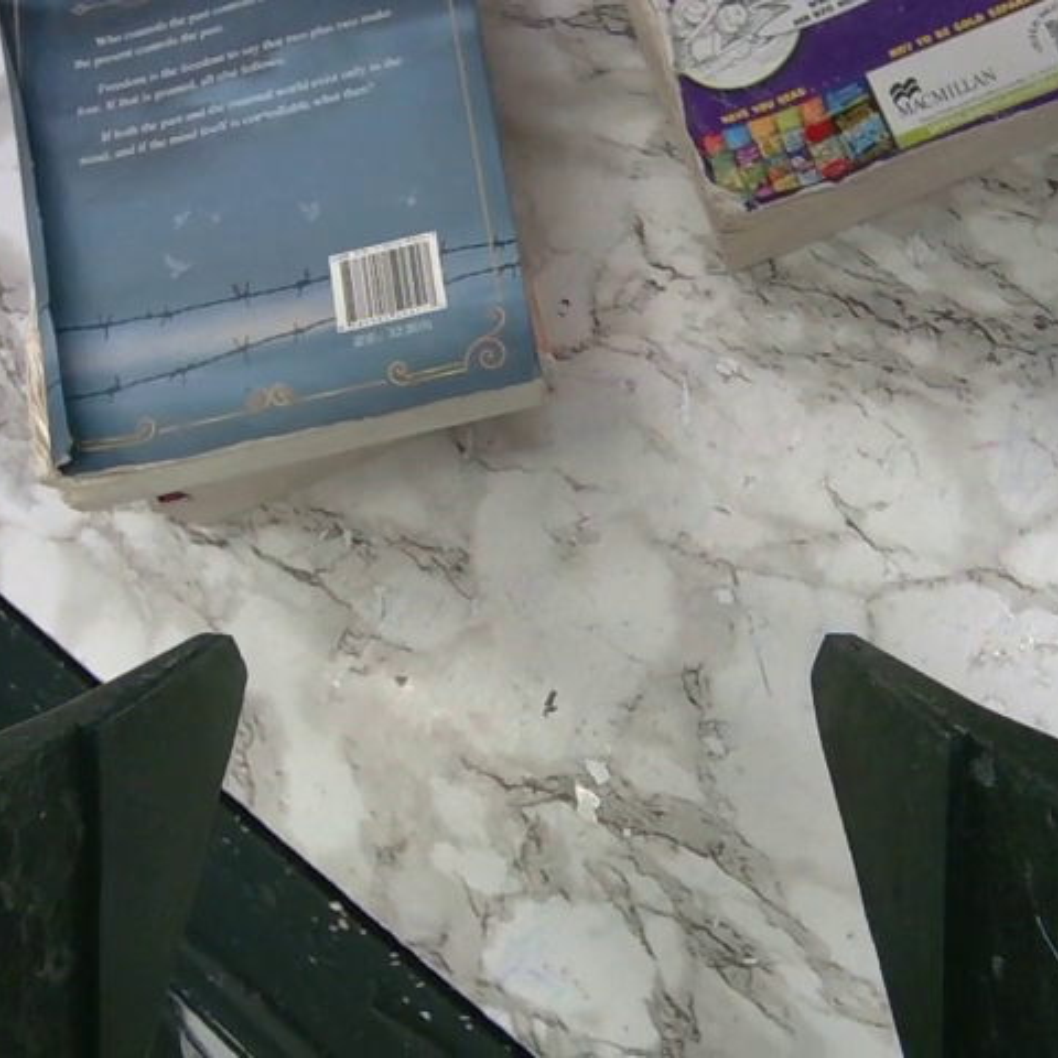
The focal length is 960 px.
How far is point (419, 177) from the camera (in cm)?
26.2
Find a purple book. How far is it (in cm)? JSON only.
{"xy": [827, 82], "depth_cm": 28.7}
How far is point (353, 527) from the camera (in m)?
0.339
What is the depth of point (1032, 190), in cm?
29.0
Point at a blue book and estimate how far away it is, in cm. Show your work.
Location: (281, 318)
Opposite edges: (33, 256), (505, 188)
Size in pixels = sqrt((505 - 33)**2 + (256 - 188)**2) = 477 px
True size ~ 13.7 cm
Depth = focal length * true size / size in pixels = 960 * 13.7 / 477 = 27.6 cm
